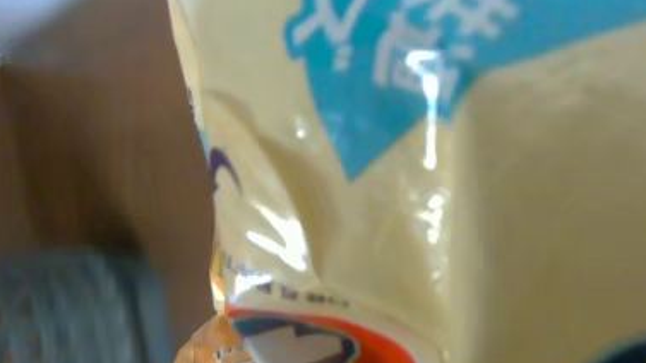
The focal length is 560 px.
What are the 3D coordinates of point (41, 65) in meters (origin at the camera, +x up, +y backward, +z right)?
(0.140, -0.701, -0.339)

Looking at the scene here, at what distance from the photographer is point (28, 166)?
815 mm

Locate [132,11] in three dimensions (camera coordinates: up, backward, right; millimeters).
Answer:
(150, -504, -166)

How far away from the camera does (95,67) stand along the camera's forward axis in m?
0.584

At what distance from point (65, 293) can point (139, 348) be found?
3.55 inches

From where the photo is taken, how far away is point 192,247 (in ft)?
1.617

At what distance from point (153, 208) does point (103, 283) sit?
0.264 feet

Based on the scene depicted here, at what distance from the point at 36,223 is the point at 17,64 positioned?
0.226 meters

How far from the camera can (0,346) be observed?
45.1 cm

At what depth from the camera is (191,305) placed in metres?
0.514

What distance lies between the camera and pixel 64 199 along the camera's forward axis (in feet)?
2.387

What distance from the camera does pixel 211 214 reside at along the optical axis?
0.461 meters

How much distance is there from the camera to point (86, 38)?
0.590 meters

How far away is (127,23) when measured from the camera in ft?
1.693

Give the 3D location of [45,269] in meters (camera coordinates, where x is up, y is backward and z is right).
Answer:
(-0.078, -0.503, -0.242)

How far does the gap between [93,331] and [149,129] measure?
0.187 metres
